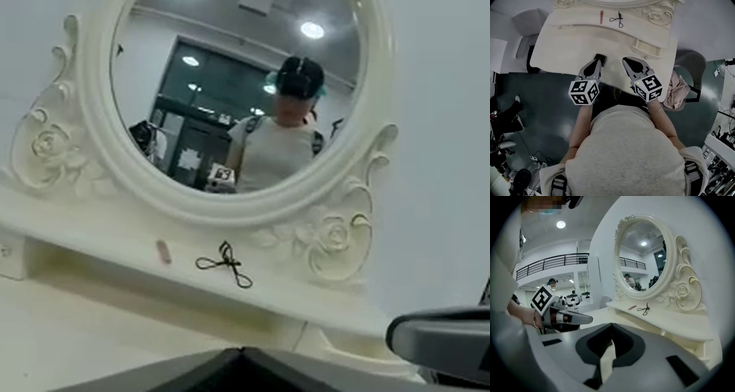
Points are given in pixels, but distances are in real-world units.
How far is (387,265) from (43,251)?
62.9cm

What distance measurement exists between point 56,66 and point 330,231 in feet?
1.77

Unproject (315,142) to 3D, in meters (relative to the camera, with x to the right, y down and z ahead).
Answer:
(0.123, -0.096, 0.436)

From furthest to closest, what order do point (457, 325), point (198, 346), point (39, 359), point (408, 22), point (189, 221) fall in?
point (408, 22), point (189, 221), point (198, 346), point (39, 359), point (457, 325)

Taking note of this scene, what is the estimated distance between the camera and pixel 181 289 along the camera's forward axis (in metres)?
0.38

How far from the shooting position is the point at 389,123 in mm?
415

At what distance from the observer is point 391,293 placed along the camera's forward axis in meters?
0.49

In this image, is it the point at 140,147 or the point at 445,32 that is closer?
the point at 140,147

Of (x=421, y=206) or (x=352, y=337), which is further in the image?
(x=421, y=206)

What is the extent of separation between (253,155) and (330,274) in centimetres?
25.6

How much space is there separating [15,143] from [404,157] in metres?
0.72

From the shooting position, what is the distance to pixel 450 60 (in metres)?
0.48

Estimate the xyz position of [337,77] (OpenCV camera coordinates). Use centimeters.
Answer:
(17.4, -22.7, 45.3)

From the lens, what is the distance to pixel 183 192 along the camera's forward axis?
0.39 m

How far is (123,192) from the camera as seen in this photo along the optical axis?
1.251 ft

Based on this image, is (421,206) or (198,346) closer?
(198,346)

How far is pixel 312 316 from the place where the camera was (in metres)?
0.29

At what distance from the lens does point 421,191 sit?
1.599 ft

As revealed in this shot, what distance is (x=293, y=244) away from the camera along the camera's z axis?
422mm

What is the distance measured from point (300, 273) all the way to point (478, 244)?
0.54 meters

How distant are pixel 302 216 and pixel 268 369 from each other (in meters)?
0.35

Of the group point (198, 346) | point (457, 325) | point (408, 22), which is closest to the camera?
point (457, 325)

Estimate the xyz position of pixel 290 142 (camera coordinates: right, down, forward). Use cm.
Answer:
(8.0, -9.6, 44.6)
